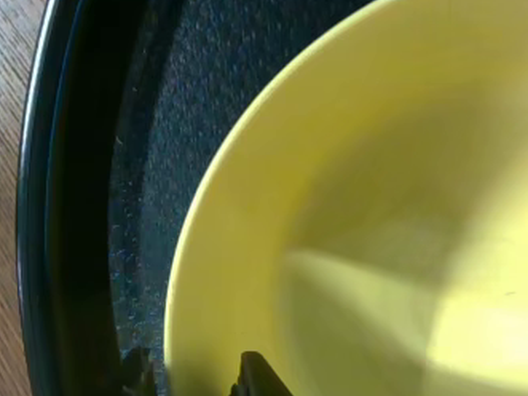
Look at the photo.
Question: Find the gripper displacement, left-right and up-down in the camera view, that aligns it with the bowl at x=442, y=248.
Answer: 2 inches to the right; 1 inch up

